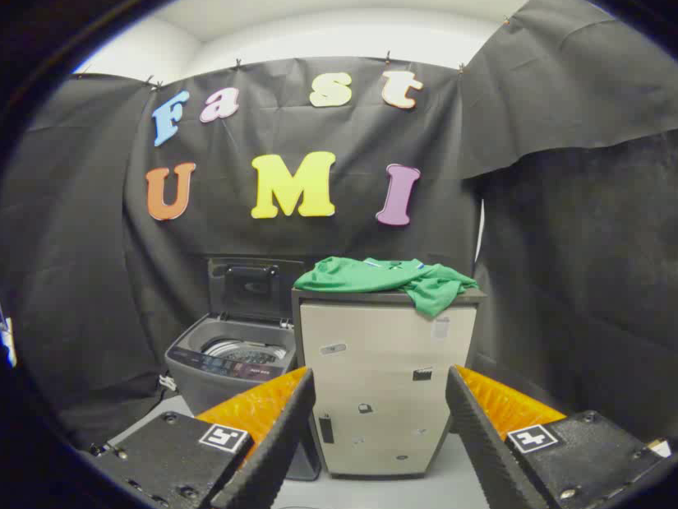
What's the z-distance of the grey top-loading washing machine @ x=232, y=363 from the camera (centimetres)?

65.1

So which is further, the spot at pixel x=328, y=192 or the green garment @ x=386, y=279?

spot at pixel x=328, y=192

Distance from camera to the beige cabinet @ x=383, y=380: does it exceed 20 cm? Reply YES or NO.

YES

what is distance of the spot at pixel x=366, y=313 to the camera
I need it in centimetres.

50.8

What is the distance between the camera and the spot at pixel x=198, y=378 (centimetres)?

56.7

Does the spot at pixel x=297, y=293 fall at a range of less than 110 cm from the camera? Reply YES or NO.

YES

